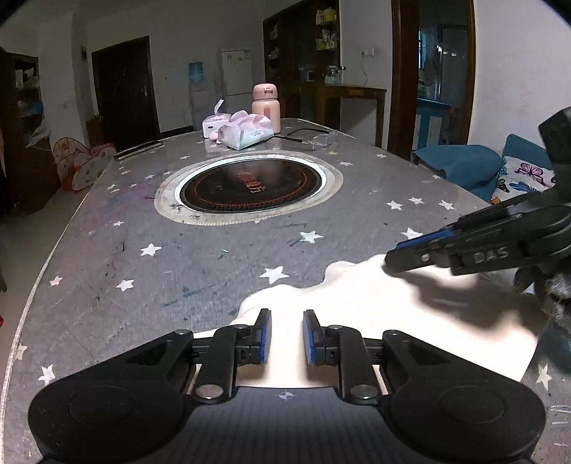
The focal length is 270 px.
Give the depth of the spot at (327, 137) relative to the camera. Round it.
Roughly 0.65m.
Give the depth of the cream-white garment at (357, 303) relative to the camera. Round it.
Roughly 0.18m.
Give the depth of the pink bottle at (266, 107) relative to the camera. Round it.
Roughly 0.64m.
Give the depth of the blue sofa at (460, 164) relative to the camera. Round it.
Roughly 1.01m.
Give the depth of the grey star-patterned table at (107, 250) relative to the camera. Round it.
Roughly 0.28m.
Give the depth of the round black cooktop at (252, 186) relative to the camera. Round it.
Roughly 0.41m.
